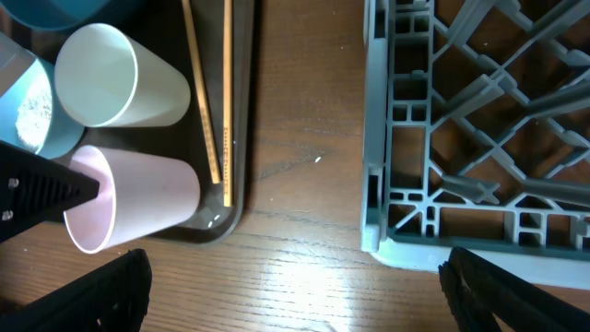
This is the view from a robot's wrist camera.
### Range to the pale green cup at (121, 74)?
Its depth is about 25.5 centimetres.

### What's the camera's distance to the spot at pixel (565, 196)?
It's about 16.4 centimetres away.

### Checking: how far is the spot at pixel (30, 234) from my camera right now?
Its depth is about 35.6 centimetres.

### How far off is the pale green cup at (121, 74) from the spot at pixel (141, 183)?
approx 10.6 centimetres

